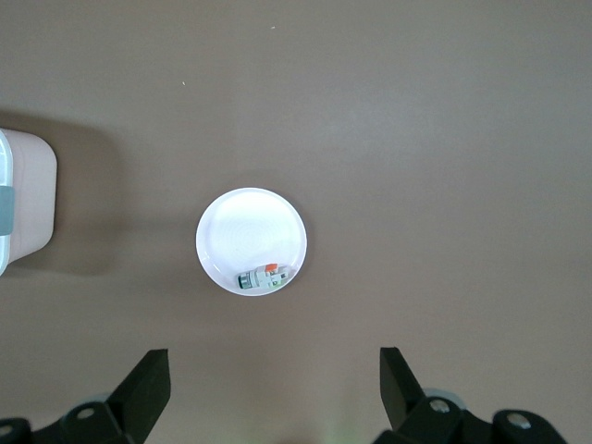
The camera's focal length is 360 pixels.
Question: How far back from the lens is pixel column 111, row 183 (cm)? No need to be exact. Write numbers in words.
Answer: sixty centimetres

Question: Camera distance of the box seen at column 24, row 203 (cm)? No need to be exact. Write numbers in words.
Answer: fifty centimetres

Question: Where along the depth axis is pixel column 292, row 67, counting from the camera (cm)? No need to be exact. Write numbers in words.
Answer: fifty-seven centimetres

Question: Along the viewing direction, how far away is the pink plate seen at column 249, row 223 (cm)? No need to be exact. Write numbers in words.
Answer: sixty centimetres

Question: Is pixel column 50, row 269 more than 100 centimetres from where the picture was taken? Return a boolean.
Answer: false

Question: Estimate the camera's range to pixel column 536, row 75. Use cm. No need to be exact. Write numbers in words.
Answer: fifty-seven centimetres

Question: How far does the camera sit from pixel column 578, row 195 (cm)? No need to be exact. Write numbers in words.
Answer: sixty centimetres

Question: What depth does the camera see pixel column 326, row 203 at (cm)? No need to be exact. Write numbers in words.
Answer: sixty centimetres

